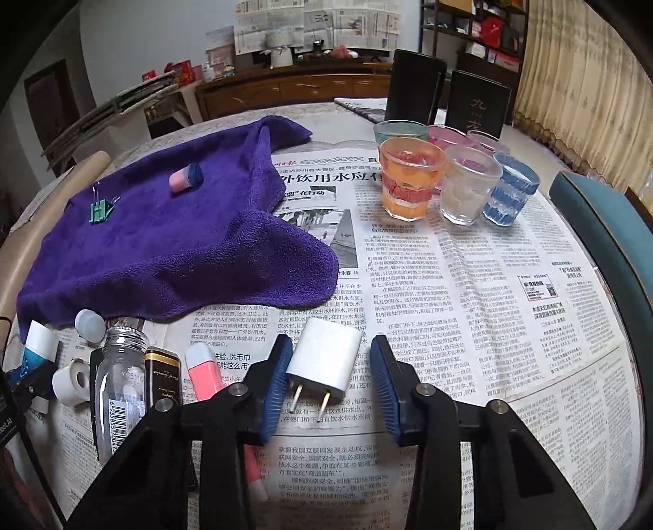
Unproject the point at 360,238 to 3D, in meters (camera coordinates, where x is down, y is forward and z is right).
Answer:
(-0.028, 0.170, 0.020)

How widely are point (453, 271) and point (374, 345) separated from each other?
8.0 cm

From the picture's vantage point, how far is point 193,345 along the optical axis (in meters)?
0.116

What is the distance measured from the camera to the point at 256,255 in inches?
5.04

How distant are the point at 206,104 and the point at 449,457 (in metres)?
2.212

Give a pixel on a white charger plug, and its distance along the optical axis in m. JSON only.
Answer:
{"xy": [326, 359], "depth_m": 0.098}

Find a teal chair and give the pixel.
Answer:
(603, 228)

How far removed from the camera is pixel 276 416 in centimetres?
8.1

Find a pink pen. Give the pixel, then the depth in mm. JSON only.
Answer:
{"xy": [203, 374], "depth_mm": 106}

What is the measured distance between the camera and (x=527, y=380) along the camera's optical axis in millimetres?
105

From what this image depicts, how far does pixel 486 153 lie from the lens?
0.160 meters

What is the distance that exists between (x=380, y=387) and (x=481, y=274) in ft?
0.363

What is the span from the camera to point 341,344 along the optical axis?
101mm

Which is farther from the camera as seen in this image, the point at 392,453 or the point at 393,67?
the point at 393,67

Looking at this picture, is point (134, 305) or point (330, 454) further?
point (134, 305)

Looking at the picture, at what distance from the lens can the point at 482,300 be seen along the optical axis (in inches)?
5.47

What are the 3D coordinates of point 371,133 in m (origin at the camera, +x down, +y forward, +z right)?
(-0.190, 0.287, 0.052)

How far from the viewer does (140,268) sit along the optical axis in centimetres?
11.5

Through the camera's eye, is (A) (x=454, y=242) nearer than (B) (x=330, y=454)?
No

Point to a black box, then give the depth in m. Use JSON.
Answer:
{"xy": [161, 379], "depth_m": 0.099}

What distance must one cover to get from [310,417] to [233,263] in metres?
0.086
